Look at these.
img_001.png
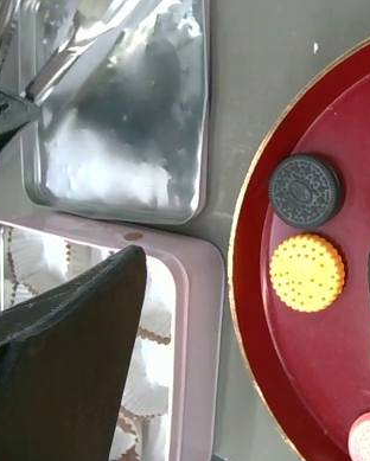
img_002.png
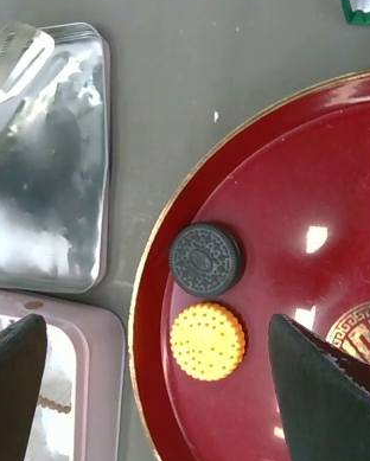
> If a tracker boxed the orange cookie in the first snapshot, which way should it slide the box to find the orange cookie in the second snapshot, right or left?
left
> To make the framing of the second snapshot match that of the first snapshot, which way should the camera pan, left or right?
left
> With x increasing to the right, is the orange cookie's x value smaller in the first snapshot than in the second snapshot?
no
